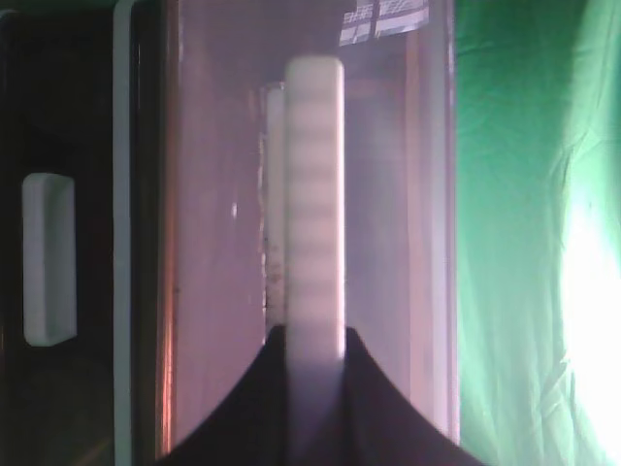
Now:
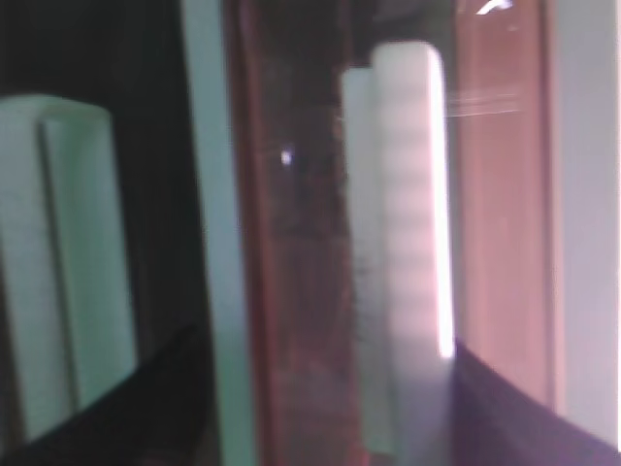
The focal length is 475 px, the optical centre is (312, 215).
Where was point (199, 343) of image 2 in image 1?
on the gripper
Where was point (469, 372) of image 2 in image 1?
on the gripper
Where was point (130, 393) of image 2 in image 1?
on the gripper
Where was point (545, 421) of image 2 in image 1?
on the gripper
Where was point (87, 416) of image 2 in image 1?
on the gripper
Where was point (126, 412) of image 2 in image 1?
on the gripper
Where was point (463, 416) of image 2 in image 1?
on the gripper
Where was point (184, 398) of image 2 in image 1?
on the gripper
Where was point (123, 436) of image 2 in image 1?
on the gripper
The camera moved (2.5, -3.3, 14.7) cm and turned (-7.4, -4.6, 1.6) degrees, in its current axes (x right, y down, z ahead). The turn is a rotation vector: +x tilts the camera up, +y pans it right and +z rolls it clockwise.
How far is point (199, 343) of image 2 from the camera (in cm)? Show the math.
Match in image 1: it moves with the camera, so can't triangulate
Depth by eye ≈ 10.3 cm
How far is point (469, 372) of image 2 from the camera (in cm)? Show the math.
Match in image 1: it moves with the camera, so can't triangulate
Depth by eye ≈ 9.1 cm
